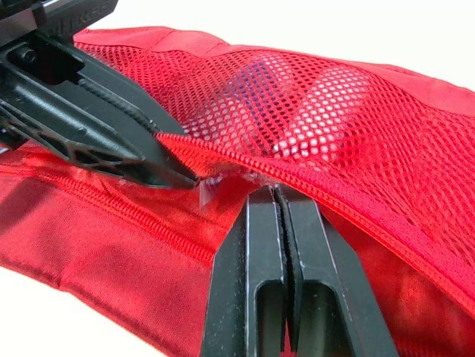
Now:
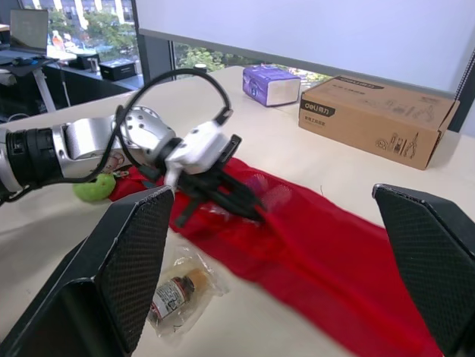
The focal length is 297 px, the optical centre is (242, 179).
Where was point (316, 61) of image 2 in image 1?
out of view
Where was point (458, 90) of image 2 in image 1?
out of view
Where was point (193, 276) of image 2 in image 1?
out of view
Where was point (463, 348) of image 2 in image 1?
on the gripper
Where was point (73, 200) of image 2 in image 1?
out of view
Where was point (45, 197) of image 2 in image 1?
out of view
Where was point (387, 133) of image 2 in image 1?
out of view
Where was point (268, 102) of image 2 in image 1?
out of view
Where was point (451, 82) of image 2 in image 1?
out of view
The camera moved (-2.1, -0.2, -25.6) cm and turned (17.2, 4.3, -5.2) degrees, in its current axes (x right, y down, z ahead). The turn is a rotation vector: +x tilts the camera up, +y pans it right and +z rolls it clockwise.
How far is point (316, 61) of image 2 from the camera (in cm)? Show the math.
Match in image 1: out of view, so can't triangulate
Depth ≈ 88.4 cm
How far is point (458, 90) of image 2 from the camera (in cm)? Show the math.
Match in image 1: out of view, so can't triangulate
Depth ≈ 69.4 cm
